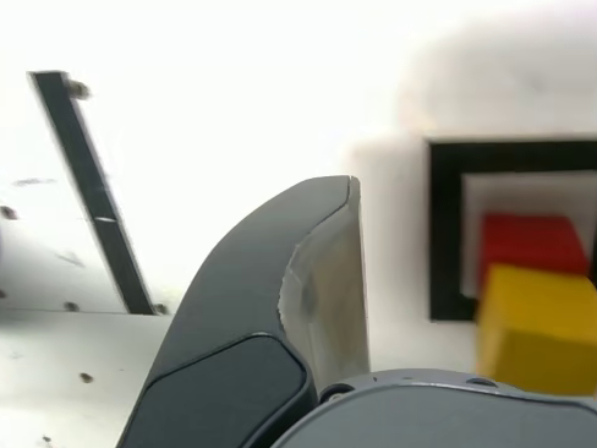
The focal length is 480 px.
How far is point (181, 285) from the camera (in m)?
0.284
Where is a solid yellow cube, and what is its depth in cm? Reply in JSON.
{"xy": [547, 338], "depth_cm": 16.4}
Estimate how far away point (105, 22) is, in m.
0.213
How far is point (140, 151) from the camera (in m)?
0.243
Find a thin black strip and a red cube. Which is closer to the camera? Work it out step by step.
Thin black strip: at (66, 120), depth ≈ 24.1 cm
Red cube: at (542, 242), depth ≈ 20.7 cm
Depths: 20.7 < 24.1
Answer: red cube
